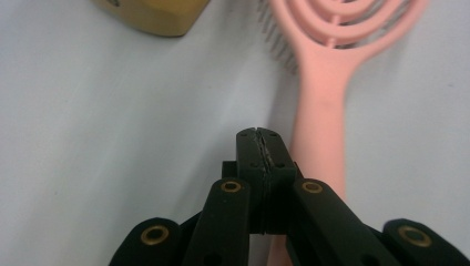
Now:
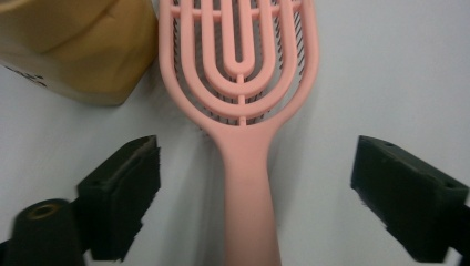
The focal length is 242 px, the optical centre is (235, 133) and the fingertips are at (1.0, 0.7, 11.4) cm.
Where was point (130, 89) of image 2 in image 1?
[194, 18]
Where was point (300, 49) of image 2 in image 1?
out of view
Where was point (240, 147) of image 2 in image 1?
[323, 68]
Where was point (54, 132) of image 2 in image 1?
[119, 62]
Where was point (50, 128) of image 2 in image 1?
[114, 57]
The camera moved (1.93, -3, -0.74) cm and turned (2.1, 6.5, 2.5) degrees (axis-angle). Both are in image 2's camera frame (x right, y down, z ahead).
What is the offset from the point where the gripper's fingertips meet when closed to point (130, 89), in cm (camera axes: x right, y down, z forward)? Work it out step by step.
Match in image 1: (194, 18)
Lens distortion: small
Without the rotation = (194, 18) rotated by (-2.1, -6.5, -2.5) degrees = (161, 28)
Disparity in y = 28 − 89 = -61 px
Pixels from centre = 28 − 133 = -105 px
Depth = (focal length × move down − pixels from centre × move ahead) / disparity = (242 × (-3) − (-105) × (-0.74)) / (-61) = (-726 − 77.7) / (-61) = -803.7 / (-61) = 13.2 cm
Right of the camera = (x − centre x) × depth / focal length = (130 − 235) × 13.2 / 242 = -5.7 cm
Down from the camera = (y − centre y) × depth / focal length = (89 − 133) × 13.2 / 242 = -2.4 cm
From the fingertips = (right, down, depth) − fingertips = (-5.7, -2.4, 13.2) − (1.0, 0.7, 11.4) = (-6.7, -3.1, 1.8) cm
Would closing now pinch that exact spot? no
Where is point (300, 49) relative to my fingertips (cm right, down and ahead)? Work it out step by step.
Match in image 1: out of view, so can't triangulate
Estimated depth ≈ 12.1 cm
Right of the camera = (x − centre x) × depth / focal length = (300 − 235) × 12.1 / 242 = 3.2 cm
Down from the camera = (y − centre y) × depth / focal length = (49 − 133) × 12.1 / 242 = -4.2 cm
From the fingertips = (right, down, depth) − fingertips = (3.2, -4.2, 12.1) − (1.0, 0.7, 11.4) = (2.2, -4.9, 0.7) cm
Would closing now pinch that exact spot? no
